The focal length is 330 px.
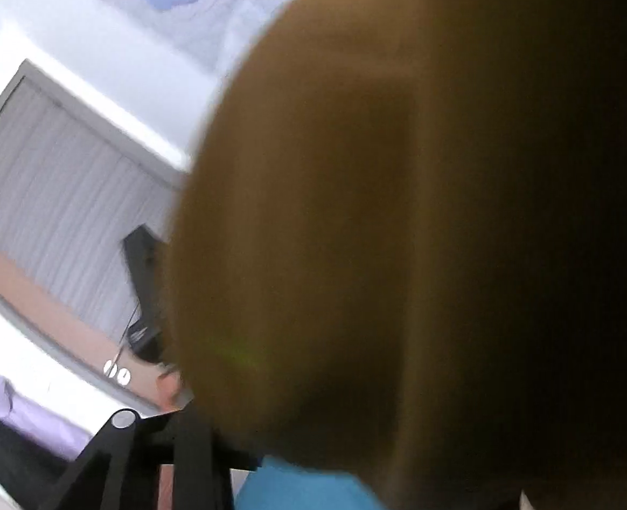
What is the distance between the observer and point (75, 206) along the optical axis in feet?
3.315

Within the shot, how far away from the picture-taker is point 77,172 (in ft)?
3.302

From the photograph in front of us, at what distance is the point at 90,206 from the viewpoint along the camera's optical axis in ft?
3.395

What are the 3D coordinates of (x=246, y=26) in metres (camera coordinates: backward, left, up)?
(-0.408, 0.108, 0.342)

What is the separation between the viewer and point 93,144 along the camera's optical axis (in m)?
1.020

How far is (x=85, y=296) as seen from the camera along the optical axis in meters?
1.041

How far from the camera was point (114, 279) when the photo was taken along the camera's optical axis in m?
1.086

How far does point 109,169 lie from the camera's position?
105.6 cm

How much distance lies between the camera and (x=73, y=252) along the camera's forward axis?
101.7 centimetres

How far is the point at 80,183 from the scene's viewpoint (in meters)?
1.014
